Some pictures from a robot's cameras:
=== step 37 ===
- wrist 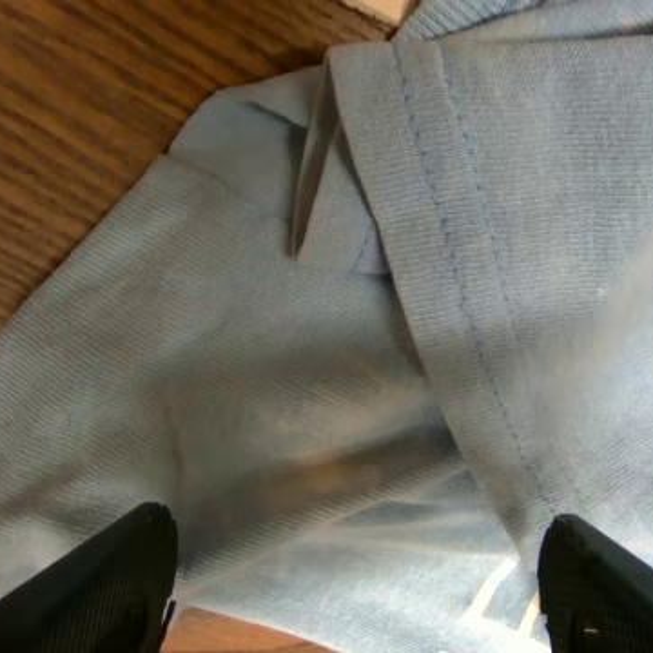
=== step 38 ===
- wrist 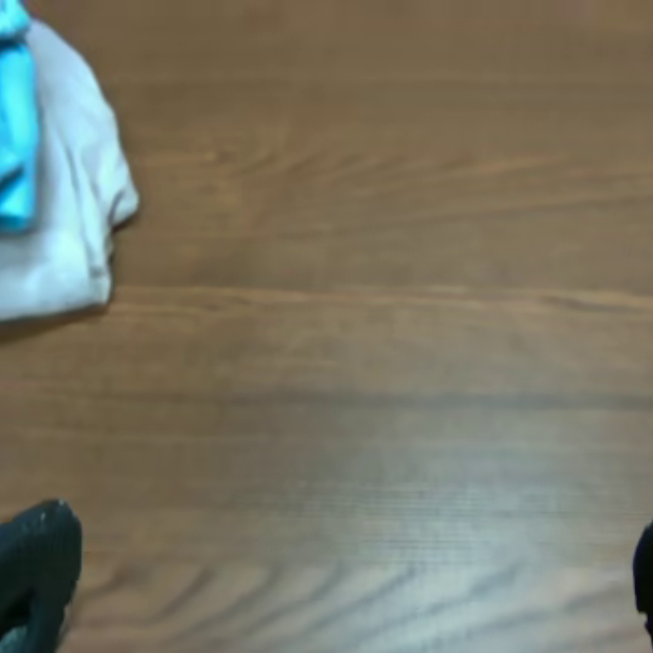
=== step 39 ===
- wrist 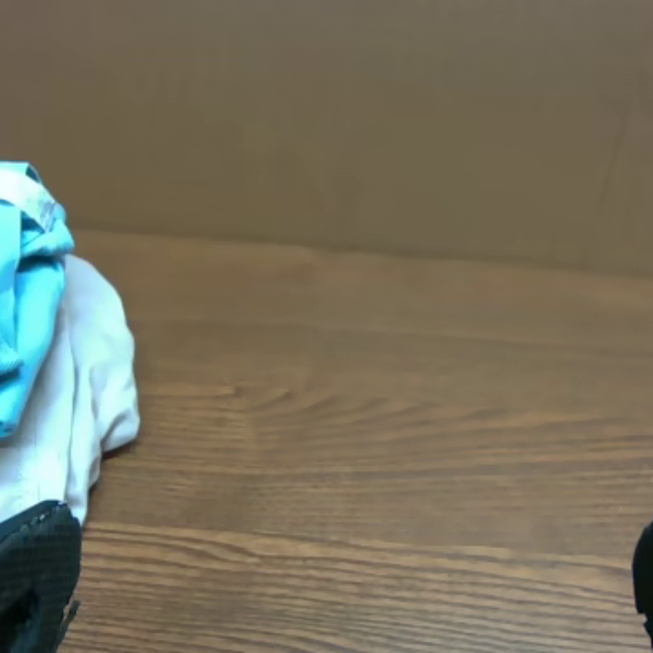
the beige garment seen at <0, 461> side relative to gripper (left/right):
Left.
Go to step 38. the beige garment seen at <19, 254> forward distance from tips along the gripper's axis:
22 centimeters.
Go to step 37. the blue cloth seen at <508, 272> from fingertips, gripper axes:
2 centimeters to the right, 4 centimeters up, 2 centimeters forward.
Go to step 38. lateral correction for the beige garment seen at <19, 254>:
18 centimeters to the left.
